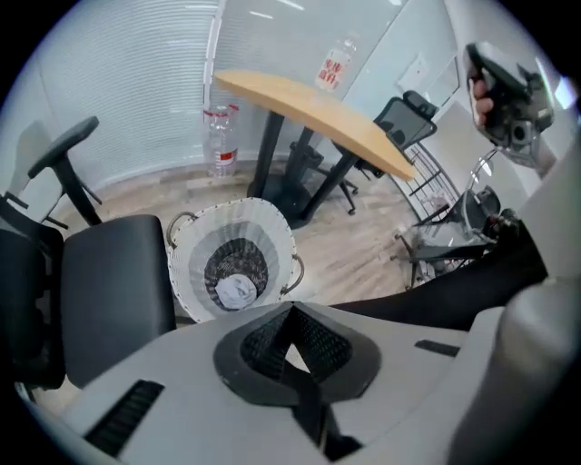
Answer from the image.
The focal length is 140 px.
### distance the surface at (222, 212) and the surface at (294, 168)
a: 85 cm
b: 128 cm
a

### How far apart are the surface at (241, 175) and the surface at (306, 157) in real space, point to point?
a: 377 cm
b: 106 cm
c: 56 cm
d: 200 cm
c

### What is the distance between the camera and the surface at (241, 175)?
a: 56 cm
b: 107 cm
b

### Seen from the camera, which is farther off, the surface at (315, 174) or the surface at (222, 212)?
a: the surface at (315, 174)
b: the surface at (222, 212)
a

### How far is the surface at (230, 210) from me, looking through this camera?
a: 48 cm
b: 89 cm
a

### Depth reading at the surface at (306, 157)?
a: 103 cm
b: 57 cm
a

### Which object, the surface at (341, 141) or the surface at (294, 168), has more distance to the camera?
a: the surface at (294, 168)
b: the surface at (341, 141)
a

